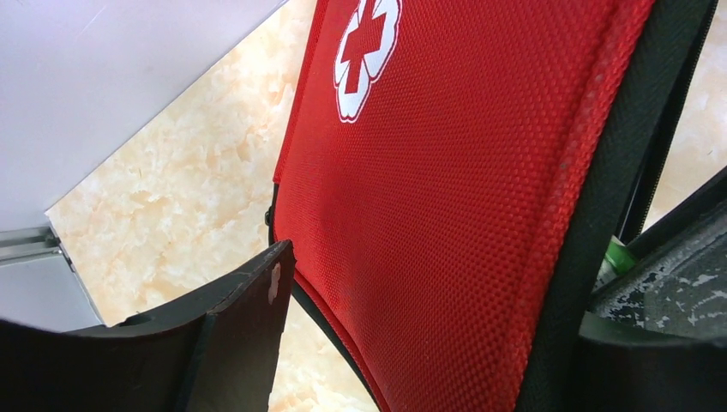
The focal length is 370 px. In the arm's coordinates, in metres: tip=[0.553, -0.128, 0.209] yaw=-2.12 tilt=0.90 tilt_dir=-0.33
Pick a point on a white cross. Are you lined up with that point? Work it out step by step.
White cross: at (363, 51)
Spot straight below the gripper: (369, 254)
Error right in the image ≈ -0.005 m
Error up in the image ≈ 0.085 m
Image right, in the arm's axes = (cos(yaw), sin(yaw)) = (cos(-2.12), sin(-2.12)) = (-0.522, -0.853)
Image up, in the arm's axes = (-sin(yaw), cos(yaw)) = (0.853, -0.522)
Move = error right * image right + error up * image up = -0.005 * (-0.522, -0.853) + 0.085 * (0.853, -0.522) = (0.075, -0.040) m
New position = tip + move = (0.553, -0.128) + (0.075, -0.040) = (0.628, -0.168) m
Distance to move = sqrt(0.075^2 + (-0.040)^2) = 0.085 m
Lined up (within 0.02 m)? 0.085 >= 0.02, so no
